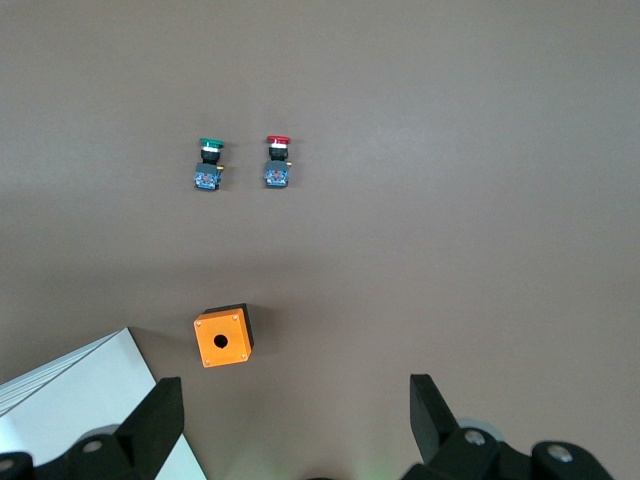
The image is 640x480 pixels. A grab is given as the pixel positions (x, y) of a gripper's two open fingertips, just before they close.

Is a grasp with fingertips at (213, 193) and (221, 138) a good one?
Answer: Yes

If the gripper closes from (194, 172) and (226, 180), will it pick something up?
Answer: Yes

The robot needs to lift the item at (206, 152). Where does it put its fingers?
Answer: [[195, 162], [230, 168]]

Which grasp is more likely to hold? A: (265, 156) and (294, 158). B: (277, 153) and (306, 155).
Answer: A

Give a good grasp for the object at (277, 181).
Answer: [[261, 161], [297, 161]]

